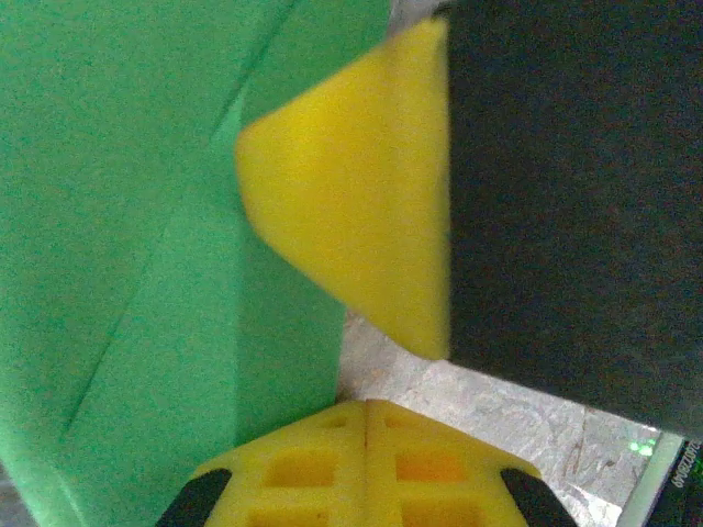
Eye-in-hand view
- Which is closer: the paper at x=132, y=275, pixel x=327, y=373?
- Closer: the paper at x=132, y=275
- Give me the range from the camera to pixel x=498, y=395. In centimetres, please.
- About 13.0 centimetres from the camera.
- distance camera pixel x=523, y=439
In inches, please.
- The camera is 5.6 inches from pixel x=523, y=439.
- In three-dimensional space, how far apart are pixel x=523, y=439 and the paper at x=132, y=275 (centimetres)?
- About 13.3 centimetres apart.
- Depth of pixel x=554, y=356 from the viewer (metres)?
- About 0.045 metres.
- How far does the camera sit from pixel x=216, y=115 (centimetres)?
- Pixel x=216, y=115 sits about 6.4 centimetres away.
